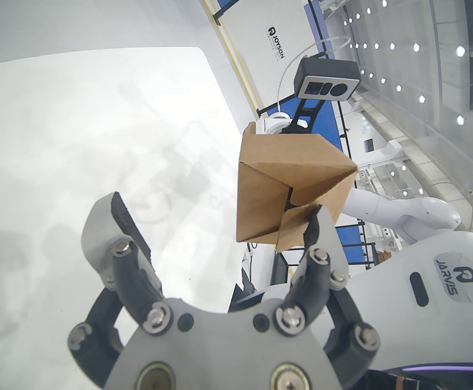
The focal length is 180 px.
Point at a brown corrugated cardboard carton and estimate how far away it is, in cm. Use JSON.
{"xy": [275, 164], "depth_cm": 11.5}
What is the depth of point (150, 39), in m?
1.241
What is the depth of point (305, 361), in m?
0.046
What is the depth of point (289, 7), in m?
1.996
